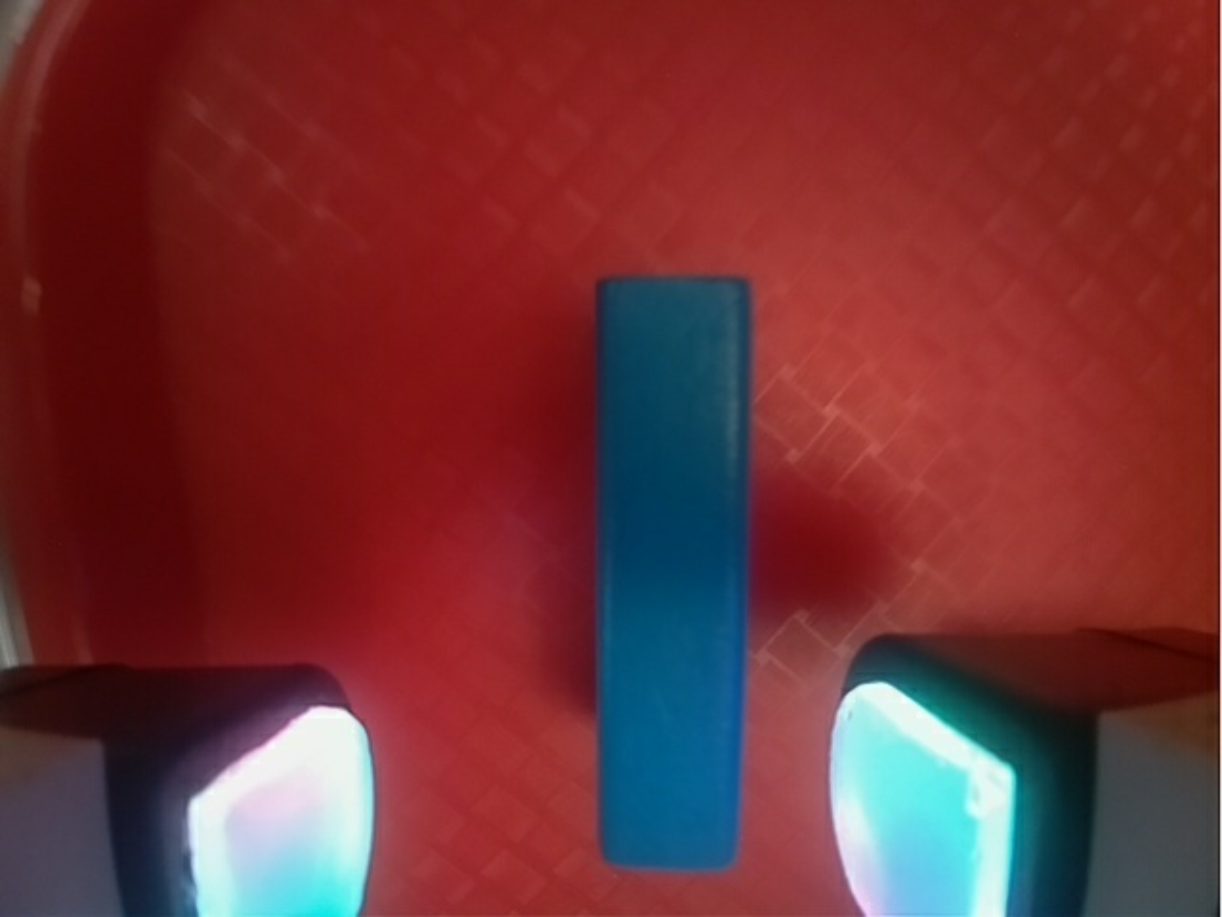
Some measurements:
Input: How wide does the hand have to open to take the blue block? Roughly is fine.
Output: 2 cm
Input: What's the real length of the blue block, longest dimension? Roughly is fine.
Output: 7 cm
